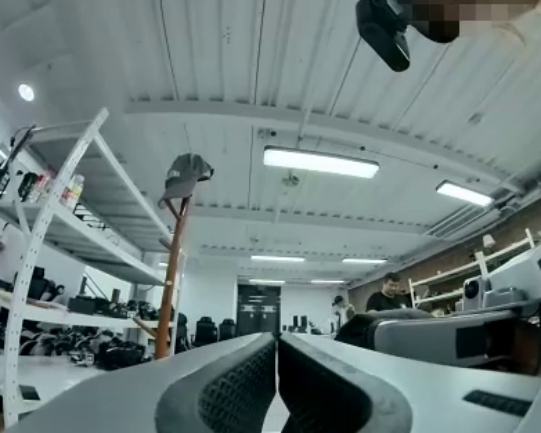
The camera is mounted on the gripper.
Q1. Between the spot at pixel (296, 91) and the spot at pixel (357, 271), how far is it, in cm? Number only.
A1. 469.0

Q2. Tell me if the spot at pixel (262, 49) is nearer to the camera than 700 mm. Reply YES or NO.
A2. NO.

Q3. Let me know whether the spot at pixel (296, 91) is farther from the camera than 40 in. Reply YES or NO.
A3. YES.

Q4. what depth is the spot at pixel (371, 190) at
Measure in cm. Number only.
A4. 295.4

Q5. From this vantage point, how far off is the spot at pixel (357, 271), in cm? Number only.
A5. 509.6

